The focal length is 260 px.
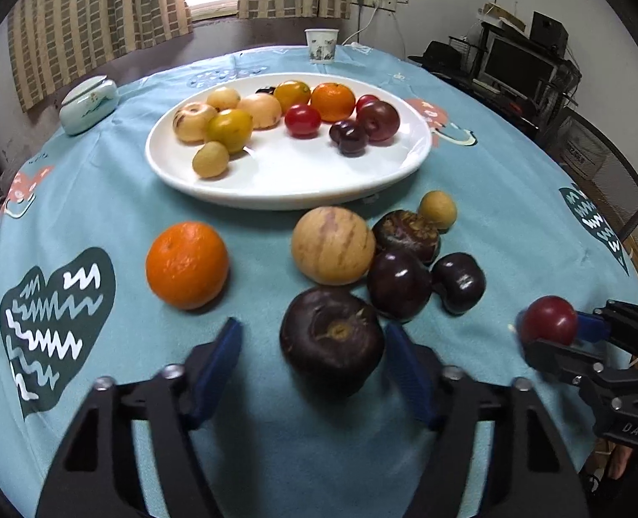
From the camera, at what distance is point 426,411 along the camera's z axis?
0.062 metres

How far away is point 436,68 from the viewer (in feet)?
2.910

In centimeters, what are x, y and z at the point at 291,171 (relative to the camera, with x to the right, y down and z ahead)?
(-2.0, -6.6, 18.7)

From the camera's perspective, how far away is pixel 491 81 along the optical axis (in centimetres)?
97.8

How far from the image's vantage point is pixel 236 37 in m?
0.752

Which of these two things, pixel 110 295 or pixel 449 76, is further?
pixel 449 76

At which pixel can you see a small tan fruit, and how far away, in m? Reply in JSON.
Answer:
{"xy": [438, 210], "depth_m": 0.156}

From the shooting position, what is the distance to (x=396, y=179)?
14.7 centimetres

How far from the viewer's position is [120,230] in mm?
152

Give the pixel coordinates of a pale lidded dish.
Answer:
(88,101)

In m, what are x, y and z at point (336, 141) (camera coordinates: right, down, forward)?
(0.015, -0.096, 0.196)

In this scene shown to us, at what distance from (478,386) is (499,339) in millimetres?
80

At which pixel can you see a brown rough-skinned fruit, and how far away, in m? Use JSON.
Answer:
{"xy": [407, 235], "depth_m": 0.134}

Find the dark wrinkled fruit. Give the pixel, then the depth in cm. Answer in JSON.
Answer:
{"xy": [332, 342], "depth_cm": 10.0}

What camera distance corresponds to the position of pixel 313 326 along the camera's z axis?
0.103m

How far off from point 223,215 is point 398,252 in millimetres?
114

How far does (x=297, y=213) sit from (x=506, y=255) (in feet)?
0.516

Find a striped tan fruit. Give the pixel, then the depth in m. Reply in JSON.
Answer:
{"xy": [332, 246], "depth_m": 0.116}

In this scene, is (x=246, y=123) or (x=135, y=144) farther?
(x=135, y=144)

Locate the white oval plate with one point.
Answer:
(287,185)

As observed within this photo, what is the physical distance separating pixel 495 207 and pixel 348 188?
15.2 cm

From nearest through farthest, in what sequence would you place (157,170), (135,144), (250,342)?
(250,342) < (157,170) < (135,144)

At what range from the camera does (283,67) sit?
0.401m
